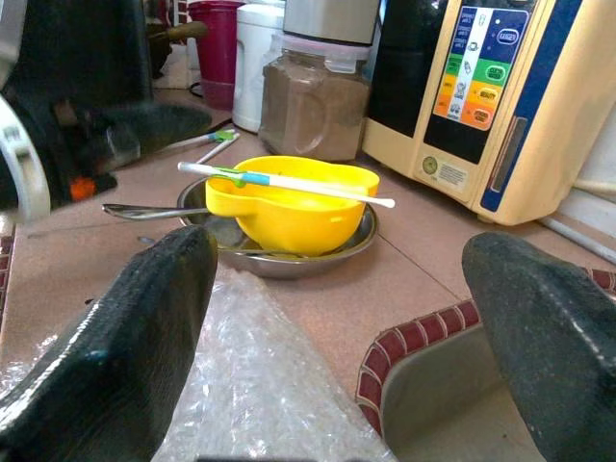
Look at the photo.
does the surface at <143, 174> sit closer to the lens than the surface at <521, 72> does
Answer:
nope
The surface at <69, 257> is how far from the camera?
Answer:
0.272 m
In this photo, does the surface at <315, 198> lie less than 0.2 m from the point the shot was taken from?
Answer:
nope
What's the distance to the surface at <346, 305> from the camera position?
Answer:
0.265 m
